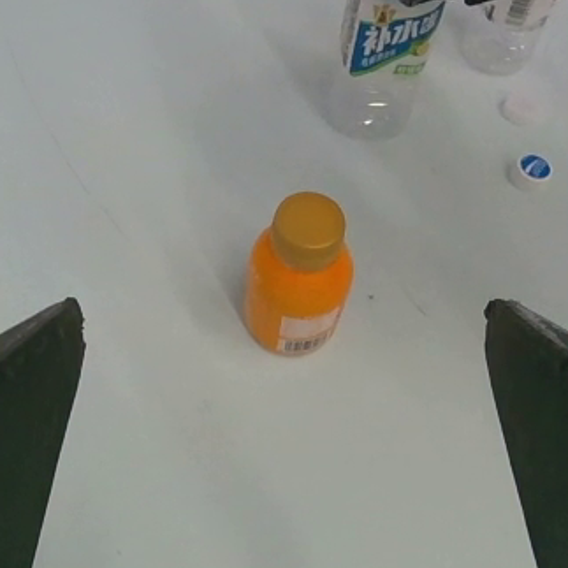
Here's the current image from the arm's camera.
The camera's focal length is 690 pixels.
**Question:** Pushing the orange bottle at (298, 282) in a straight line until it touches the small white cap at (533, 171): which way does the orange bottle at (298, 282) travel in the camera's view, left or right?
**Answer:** right

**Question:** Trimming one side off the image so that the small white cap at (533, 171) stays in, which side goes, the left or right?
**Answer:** left

